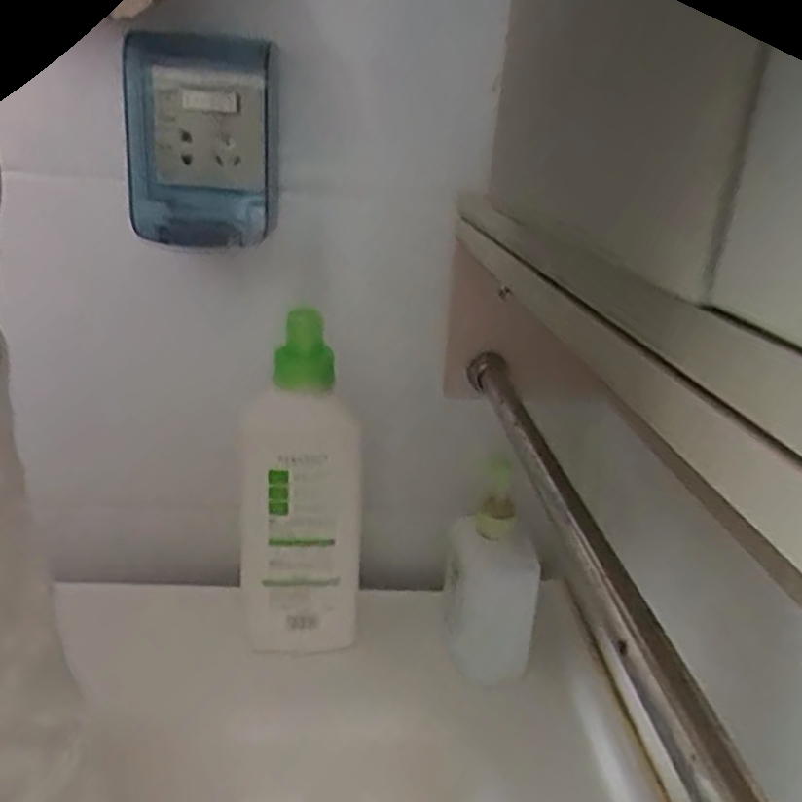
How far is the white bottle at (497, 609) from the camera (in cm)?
57.4
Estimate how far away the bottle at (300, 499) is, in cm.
55.1
